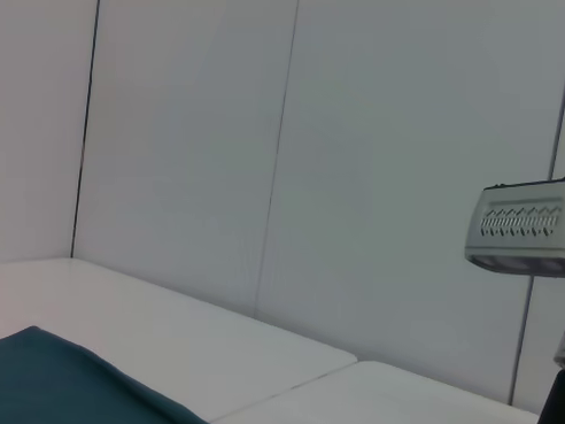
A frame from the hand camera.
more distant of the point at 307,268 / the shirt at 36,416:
the point at 307,268
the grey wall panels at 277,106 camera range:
98.3 cm
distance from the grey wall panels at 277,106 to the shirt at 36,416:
54.3 cm
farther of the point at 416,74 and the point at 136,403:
the point at 416,74
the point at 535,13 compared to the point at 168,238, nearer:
the point at 535,13
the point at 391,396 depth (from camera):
77.3 cm
